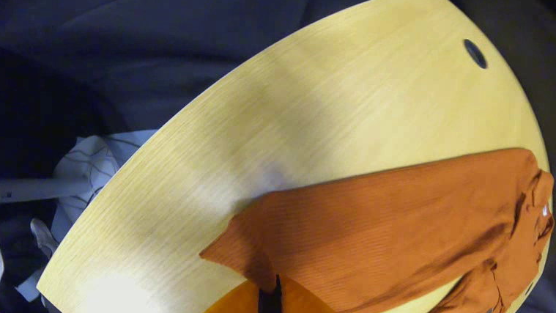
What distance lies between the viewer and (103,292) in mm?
114

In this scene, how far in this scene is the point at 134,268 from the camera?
0.12 meters

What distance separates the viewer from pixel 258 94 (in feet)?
0.48

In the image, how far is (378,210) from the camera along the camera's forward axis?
5.85 inches

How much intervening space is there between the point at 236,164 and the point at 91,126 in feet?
3.42

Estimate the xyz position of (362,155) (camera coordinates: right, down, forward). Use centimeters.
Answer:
(5.9, -0.2, 15.7)

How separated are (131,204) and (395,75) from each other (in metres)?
0.23

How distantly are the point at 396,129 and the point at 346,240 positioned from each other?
103 mm

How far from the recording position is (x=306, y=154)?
149 millimetres

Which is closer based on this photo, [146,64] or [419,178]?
[419,178]

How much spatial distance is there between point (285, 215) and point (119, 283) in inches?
5.45

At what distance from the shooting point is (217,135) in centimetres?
13.9

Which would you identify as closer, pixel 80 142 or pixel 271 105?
pixel 271 105

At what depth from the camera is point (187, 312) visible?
12.7cm

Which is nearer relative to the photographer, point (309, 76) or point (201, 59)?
point (309, 76)

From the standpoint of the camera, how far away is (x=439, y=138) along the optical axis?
175mm

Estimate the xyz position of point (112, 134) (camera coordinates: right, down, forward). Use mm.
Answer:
(-717, -134, 838)
